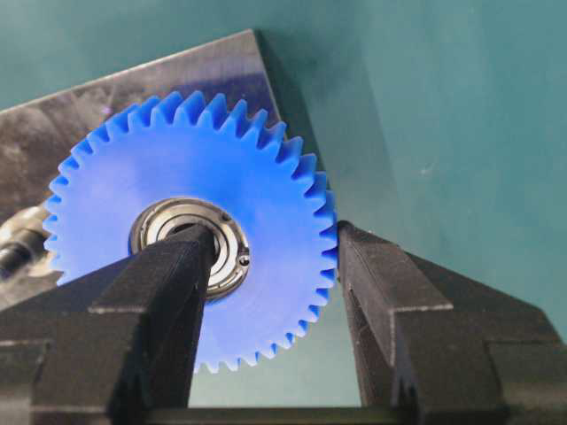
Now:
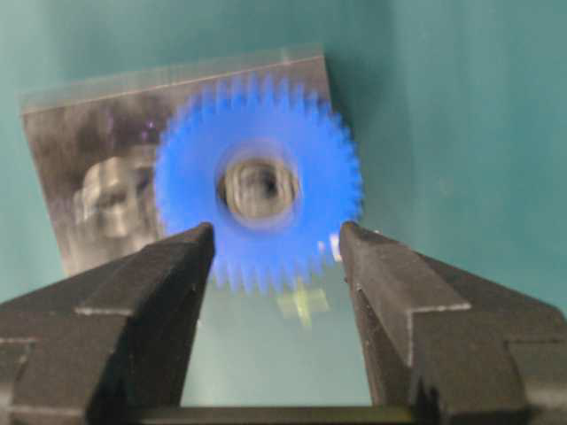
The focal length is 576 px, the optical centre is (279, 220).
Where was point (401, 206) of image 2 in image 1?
[375, 195]
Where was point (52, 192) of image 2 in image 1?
out of view
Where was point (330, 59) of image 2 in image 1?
[269, 35]
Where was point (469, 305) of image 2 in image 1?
on the gripper
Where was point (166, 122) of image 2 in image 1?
hidden
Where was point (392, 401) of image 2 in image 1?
on the gripper
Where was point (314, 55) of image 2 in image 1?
[246, 34]
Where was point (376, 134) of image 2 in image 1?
[335, 116]
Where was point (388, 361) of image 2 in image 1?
on the gripper
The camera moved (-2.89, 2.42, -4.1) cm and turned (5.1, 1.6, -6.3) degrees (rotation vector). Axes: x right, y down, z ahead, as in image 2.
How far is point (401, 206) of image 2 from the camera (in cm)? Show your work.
In image 1: (375, 195)
Lens distortion: small
Corrected for the turn = (375, 195) rotated by (-5.1, -1.6, 6.3) degrees = (358, 256)
Parallax in y = 256 − 206 = 50 px
Pixels from centre = 256 − 220 = 36 px
Depth = (focal length × move down − pixels from centre × move ahead) / parallax = (576 × 2.42 − 36 × (-4.1)) / 50 = (1393.92 − (-147.6)) / 50 = 1541.52 / 50 = 30.8 cm
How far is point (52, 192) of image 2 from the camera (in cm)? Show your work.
In image 1: out of view, so can't triangulate
Estimated depth ≈ 29.0 cm
